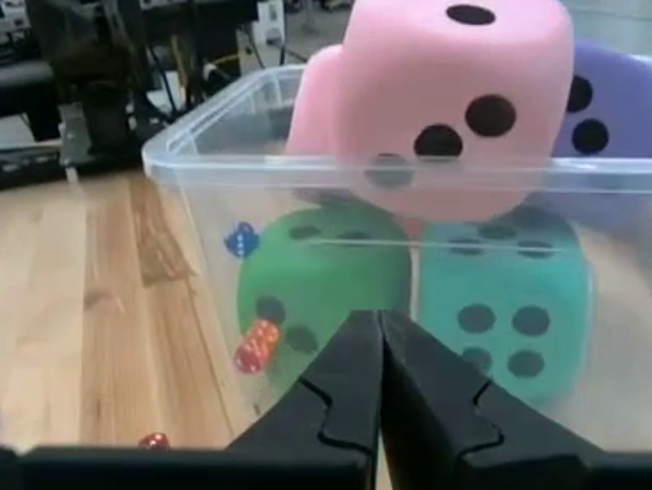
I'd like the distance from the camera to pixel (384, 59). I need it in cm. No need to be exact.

Approx. 20 cm

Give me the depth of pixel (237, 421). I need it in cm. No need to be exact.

Approx. 31 cm

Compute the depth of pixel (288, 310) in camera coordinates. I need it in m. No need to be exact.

Approx. 0.28 m

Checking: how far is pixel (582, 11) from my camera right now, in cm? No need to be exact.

Approx. 549 cm

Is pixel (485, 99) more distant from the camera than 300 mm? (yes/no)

No

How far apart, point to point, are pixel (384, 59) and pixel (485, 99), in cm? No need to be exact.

Approx. 4 cm

